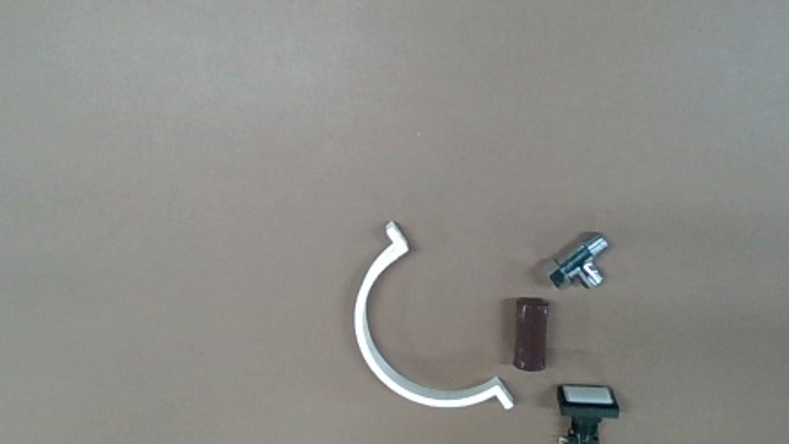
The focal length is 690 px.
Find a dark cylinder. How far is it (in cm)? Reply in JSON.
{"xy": [531, 312], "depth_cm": 60.5}
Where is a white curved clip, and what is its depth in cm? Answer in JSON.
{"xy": [405, 388], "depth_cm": 63.5}
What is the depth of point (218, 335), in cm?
66.6
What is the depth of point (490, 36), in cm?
59.3
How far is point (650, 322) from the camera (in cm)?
61.8
